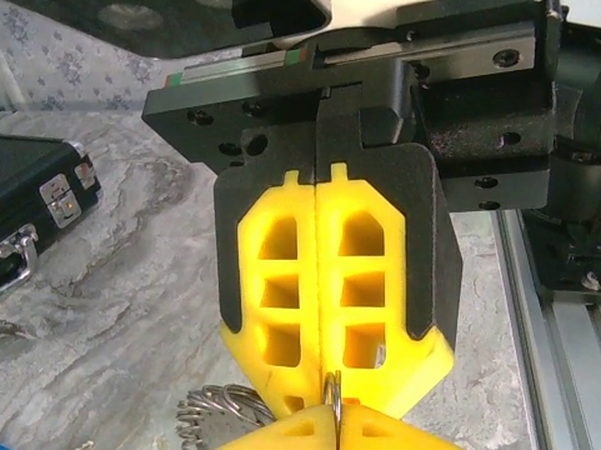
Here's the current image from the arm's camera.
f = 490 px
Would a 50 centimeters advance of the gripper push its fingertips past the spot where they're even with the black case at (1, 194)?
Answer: Yes
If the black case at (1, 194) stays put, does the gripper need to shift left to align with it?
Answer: Yes
